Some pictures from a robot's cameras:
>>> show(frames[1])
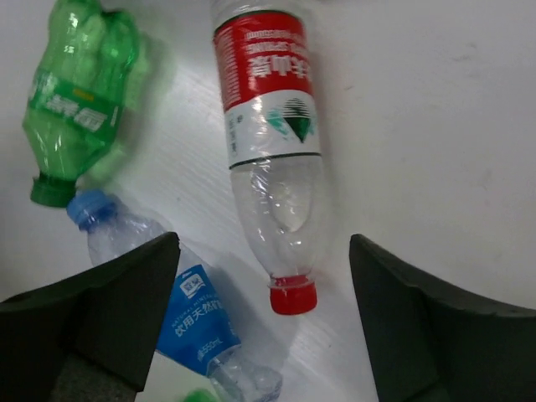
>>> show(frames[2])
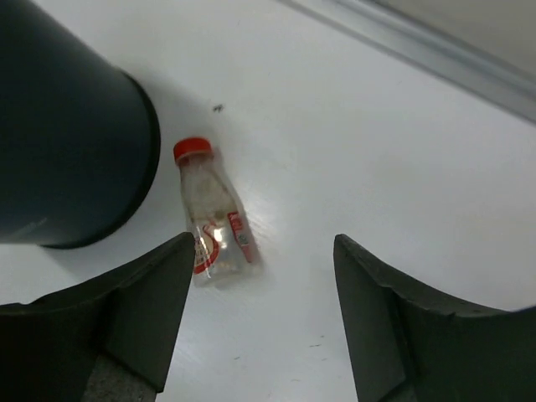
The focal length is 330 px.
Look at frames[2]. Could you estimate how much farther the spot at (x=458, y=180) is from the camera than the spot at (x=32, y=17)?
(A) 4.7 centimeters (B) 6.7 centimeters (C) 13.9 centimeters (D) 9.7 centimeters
D

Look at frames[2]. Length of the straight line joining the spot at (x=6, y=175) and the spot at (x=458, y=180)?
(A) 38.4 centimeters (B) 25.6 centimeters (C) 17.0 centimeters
A

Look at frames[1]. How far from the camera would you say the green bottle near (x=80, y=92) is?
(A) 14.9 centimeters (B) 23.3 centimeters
B

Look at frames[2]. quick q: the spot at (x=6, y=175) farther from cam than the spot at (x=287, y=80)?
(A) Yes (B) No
B

